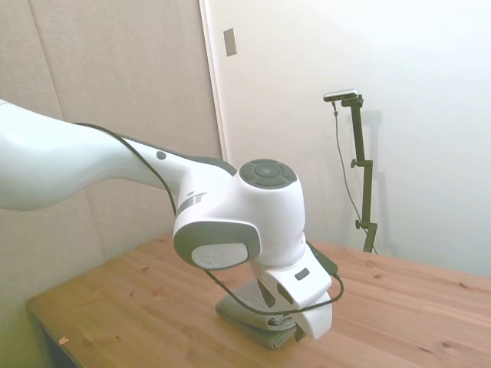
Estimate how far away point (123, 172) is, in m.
0.426
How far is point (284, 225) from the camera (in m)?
0.378
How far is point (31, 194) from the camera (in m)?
0.305
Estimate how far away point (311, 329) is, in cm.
42.2
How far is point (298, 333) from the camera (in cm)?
51.1
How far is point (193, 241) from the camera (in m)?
0.363
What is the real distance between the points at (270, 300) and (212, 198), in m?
0.313
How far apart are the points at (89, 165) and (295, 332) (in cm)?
42.0
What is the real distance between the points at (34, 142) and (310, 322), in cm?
39.4
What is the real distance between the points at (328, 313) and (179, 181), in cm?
28.9
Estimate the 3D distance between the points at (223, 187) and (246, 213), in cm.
4.4
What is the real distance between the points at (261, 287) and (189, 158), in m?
0.285
